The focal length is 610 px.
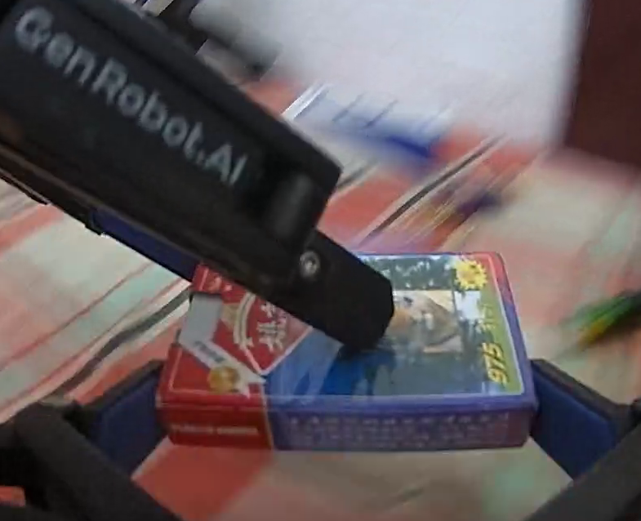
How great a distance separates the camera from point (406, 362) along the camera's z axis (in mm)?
120

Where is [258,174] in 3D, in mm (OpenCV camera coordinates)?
(-9, -12, 86)

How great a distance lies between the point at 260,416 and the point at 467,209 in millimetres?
286

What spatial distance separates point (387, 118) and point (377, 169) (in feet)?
0.128

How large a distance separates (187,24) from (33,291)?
13.73 inches

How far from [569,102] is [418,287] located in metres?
0.406

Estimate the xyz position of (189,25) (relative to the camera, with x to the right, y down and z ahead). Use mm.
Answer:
(-126, -218, 532)

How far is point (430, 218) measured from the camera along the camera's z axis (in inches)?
14.22

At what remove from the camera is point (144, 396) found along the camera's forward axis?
0.371 feet

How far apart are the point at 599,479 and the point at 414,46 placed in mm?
527

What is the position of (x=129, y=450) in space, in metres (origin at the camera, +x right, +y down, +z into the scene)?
(-0.036, 0.036, 0.106)

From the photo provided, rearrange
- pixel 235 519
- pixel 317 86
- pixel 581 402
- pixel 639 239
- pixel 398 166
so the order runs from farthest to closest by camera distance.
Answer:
1. pixel 317 86
2. pixel 398 166
3. pixel 639 239
4. pixel 235 519
5. pixel 581 402

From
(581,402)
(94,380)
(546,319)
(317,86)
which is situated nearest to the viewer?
(581,402)

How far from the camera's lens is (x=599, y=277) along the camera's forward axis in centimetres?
30.6

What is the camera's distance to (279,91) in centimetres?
57.0

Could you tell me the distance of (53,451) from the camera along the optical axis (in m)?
0.076

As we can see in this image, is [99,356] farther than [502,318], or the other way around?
[99,356]

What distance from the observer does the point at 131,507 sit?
0.066 m

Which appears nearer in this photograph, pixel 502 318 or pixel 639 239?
pixel 502 318

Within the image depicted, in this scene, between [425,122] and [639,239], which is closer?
[639,239]

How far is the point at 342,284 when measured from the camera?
4.56 inches

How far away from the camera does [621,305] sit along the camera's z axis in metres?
0.269

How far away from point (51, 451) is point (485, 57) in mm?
513
